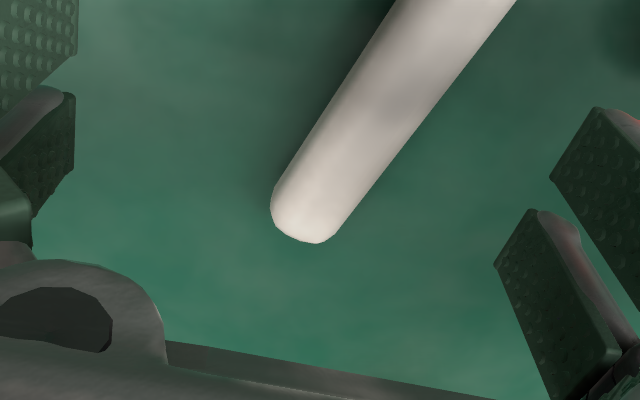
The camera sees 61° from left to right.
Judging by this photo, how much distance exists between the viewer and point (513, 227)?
0.230m

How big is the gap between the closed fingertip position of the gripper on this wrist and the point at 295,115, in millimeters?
74

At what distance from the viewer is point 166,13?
17.9cm

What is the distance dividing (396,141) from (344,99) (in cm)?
2.2

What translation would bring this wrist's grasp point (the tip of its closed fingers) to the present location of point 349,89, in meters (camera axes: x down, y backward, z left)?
(-0.020, -0.044, -0.009)

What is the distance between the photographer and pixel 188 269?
0.804 ft

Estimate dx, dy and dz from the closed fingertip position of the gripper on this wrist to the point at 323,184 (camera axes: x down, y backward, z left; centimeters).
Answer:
(1.0, -5.6, 0.0)

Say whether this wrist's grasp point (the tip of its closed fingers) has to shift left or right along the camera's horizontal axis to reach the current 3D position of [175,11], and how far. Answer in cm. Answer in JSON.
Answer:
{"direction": "left", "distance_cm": 4.8}

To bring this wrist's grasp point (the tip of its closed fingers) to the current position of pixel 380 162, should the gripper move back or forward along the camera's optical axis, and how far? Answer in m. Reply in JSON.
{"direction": "forward", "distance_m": 0.052}

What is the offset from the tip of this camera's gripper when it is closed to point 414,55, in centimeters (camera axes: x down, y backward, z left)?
(-2.7, -3.0, -2.7)

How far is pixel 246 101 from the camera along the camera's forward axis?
19.7cm

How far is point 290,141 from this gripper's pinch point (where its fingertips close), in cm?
8.0

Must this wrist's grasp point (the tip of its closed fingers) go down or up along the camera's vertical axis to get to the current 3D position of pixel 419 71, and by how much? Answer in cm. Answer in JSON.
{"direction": "up", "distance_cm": 2.3}

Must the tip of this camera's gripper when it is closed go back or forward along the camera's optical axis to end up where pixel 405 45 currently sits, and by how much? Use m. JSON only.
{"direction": "forward", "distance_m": 0.029}

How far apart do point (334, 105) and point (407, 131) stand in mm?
25

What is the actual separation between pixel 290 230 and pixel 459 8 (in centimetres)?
9.4

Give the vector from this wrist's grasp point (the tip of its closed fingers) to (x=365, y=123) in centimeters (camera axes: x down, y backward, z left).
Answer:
(-0.9, -4.3, -1.4)

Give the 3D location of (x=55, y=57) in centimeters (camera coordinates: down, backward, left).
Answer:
(-2.8, -10.6, 5.2)

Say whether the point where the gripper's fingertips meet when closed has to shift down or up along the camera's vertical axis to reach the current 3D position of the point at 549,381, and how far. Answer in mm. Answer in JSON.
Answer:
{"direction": "down", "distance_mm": 54}

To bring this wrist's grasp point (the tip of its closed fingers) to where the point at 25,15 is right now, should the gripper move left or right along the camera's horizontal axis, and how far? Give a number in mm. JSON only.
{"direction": "left", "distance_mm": 49}
